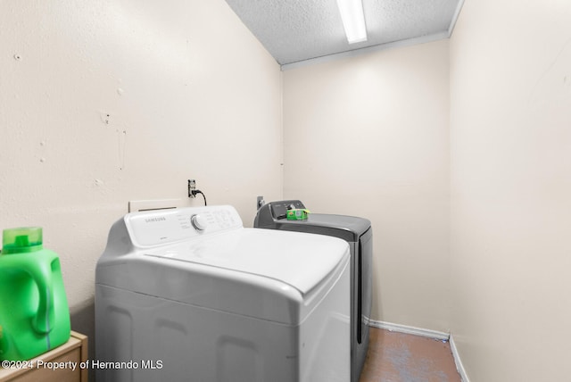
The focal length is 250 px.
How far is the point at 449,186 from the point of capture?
202 cm

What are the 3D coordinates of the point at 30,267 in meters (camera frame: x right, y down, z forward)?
(-0.58, 0.17, 0.57)

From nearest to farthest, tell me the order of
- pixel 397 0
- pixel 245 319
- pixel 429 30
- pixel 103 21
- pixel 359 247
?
pixel 245 319 < pixel 103 21 < pixel 359 247 < pixel 397 0 < pixel 429 30

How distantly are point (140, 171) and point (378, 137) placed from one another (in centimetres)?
187

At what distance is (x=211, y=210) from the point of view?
1194 millimetres

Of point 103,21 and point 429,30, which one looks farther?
point 429,30

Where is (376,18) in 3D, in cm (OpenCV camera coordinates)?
(67, -127, 184)

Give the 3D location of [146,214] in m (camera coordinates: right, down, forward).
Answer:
(-0.50, 0.09, 0.91)

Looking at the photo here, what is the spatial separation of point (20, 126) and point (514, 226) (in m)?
1.70

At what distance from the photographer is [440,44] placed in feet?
6.67

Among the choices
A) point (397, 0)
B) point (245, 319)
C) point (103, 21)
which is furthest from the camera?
point (397, 0)

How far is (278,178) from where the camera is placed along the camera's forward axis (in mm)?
2486

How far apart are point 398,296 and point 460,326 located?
20.4 inches

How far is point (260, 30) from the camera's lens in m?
2.00

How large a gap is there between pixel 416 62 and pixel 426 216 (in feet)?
4.26

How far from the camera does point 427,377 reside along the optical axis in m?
1.60

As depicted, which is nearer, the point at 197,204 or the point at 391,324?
the point at 197,204

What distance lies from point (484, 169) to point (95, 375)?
74.6 inches

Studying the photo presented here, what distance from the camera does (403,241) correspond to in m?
2.13

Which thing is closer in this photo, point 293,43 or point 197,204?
point 197,204

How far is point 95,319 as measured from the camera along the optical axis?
866 mm

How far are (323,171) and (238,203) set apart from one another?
0.95 metres

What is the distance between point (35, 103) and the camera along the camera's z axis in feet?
2.54
